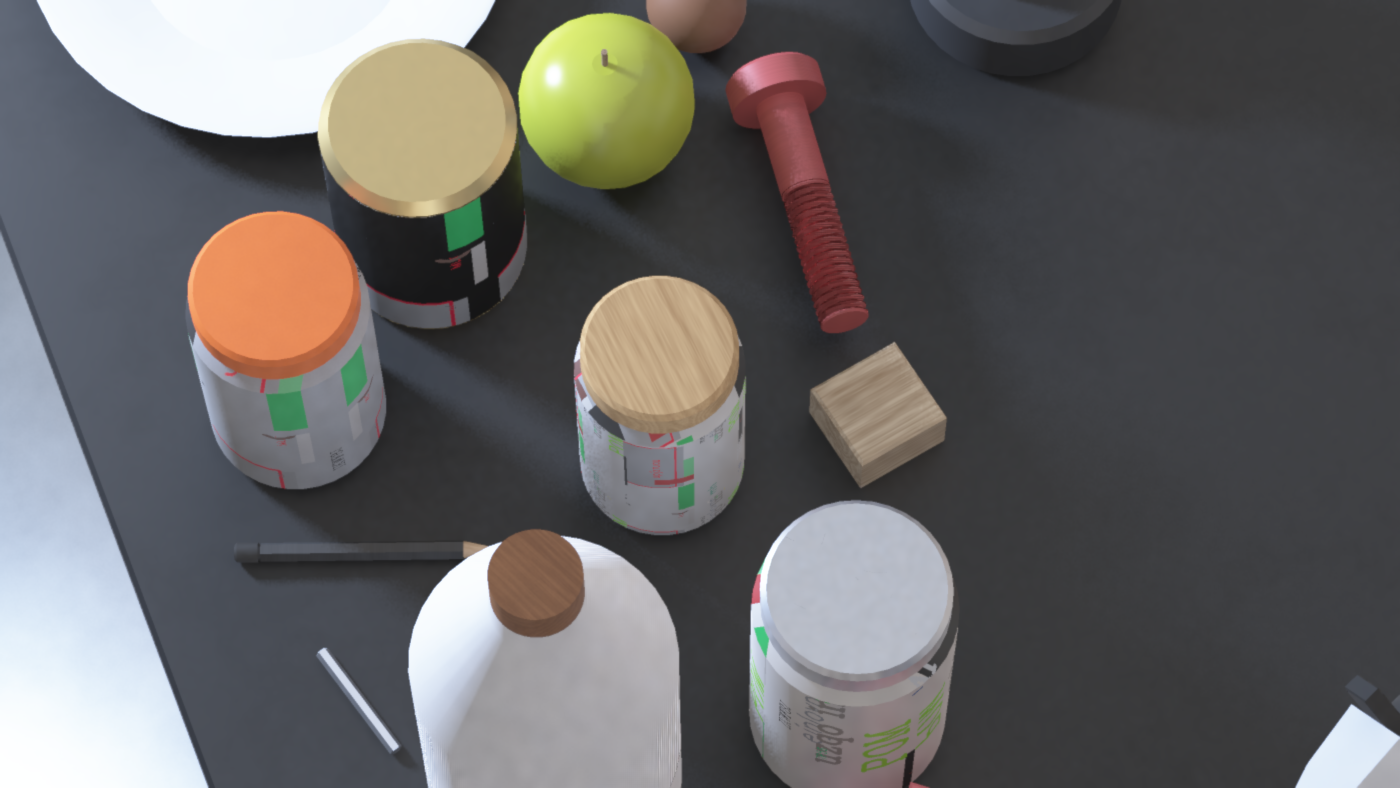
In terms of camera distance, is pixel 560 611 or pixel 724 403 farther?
pixel 724 403

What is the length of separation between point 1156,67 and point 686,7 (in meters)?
0.191

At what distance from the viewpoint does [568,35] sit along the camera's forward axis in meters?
1.802

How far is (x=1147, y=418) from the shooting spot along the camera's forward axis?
180.1 cm

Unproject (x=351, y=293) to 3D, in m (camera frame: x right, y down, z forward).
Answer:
(-0.126, -0.036, 1.692)

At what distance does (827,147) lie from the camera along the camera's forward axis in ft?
6.060

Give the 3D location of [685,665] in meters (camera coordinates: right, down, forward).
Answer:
(-0.005, 0.103, 1.761)

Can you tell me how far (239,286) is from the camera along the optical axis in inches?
66.68

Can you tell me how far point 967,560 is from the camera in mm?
1778

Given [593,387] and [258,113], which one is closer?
[593,387]

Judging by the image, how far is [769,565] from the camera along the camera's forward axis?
1.632 meters

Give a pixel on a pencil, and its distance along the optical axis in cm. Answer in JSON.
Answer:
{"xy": [354, 551], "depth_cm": 177.2}

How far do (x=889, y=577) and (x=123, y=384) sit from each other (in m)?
0.347

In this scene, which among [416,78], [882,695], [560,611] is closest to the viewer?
[560,611]

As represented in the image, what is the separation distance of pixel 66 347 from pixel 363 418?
0.442 ft

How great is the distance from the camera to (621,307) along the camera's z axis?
1696mm

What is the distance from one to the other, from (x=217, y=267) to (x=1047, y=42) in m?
0.352

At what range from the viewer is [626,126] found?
1.789 meters
